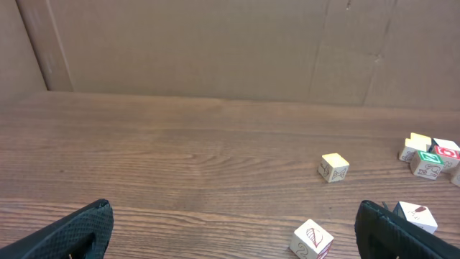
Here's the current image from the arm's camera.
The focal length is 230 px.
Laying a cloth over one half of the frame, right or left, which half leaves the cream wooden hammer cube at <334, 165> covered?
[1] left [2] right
[2]
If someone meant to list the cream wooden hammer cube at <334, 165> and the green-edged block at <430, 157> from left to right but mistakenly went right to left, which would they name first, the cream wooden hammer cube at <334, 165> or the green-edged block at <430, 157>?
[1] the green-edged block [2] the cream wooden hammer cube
[1]
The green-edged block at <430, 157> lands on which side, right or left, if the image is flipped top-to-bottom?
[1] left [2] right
[2]
